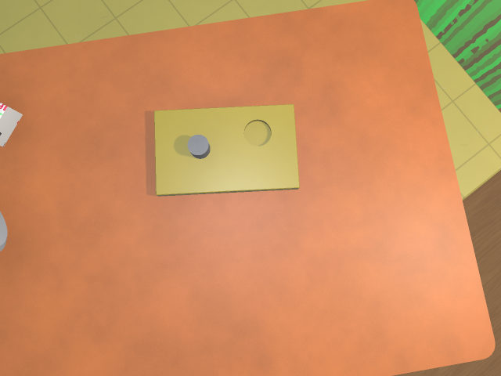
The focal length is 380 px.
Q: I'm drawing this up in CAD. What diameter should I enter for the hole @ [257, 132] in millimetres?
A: 24
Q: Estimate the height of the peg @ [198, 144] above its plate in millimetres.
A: 15
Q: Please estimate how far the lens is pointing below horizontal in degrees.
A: 83
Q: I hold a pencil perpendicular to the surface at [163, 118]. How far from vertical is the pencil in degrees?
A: 0
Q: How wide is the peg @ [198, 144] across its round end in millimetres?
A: 18
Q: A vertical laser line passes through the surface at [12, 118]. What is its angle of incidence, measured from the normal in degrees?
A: 90
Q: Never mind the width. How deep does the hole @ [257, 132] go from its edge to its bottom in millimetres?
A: 4
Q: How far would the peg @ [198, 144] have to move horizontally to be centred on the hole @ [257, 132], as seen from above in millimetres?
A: 52
